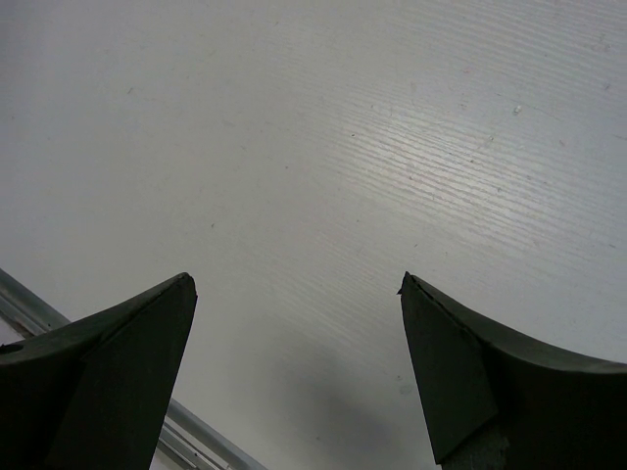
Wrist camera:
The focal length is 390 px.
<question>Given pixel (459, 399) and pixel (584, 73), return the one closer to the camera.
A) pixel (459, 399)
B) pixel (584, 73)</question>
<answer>A) pixel (459, 399)</answer>
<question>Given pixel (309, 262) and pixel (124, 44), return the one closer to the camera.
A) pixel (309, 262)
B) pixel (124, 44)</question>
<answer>A) pixel (309, 262)</answer>
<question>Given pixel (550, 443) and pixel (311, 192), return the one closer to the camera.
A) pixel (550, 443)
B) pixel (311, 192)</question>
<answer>A) pixel (550, 443)</answer>
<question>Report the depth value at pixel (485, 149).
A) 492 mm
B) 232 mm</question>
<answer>B) 232 mm</answer>
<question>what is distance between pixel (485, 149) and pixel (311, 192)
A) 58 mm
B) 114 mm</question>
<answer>B) 114 mm</answer>
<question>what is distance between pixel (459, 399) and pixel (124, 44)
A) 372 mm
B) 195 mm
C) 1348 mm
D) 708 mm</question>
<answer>A) 372 mm</answer>
